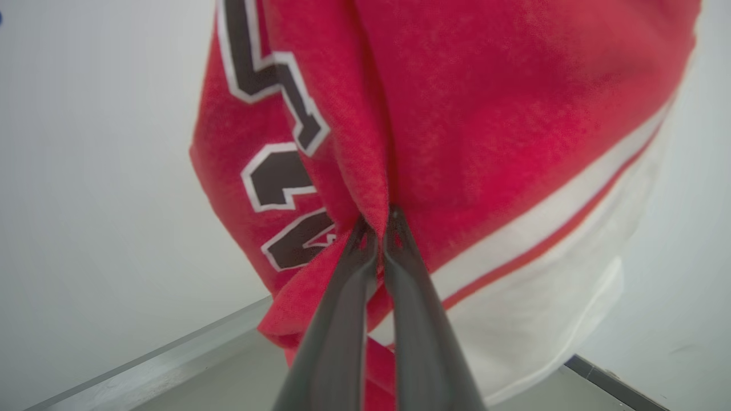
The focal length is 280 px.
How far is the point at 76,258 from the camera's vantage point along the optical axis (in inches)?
14.25

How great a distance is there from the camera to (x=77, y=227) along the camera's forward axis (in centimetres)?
35.6

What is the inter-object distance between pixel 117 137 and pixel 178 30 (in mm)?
159

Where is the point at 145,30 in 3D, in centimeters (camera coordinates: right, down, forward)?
(-27.2, -24.4, 34.1)

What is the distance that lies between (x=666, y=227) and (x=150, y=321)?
2.764 ft

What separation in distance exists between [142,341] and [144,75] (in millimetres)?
388

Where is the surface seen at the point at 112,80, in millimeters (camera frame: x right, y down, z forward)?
(-308, -179, 336)

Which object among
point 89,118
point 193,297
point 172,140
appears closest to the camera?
point 89,118

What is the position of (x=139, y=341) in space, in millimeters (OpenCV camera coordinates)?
(-352, 179, 435)

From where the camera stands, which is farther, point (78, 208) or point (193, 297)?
point (193, 297)

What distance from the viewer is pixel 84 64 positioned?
311mm

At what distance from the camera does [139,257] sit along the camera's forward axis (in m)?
0.413

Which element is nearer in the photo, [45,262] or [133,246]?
[45,262]

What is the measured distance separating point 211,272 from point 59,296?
0.186m

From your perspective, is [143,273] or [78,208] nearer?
[78,208]

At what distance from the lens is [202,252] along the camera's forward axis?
45.6 cm

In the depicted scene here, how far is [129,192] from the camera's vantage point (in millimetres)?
386

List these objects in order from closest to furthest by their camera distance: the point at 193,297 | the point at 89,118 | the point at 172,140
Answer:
the point at 89,118 < the point at 172,140 < the point at 193,297

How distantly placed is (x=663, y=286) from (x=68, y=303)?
0.914 m

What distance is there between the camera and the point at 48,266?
0.340 metres

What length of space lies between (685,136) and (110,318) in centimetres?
89.6

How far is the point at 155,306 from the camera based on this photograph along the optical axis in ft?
1.447

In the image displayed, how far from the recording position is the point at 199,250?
0.454 metres
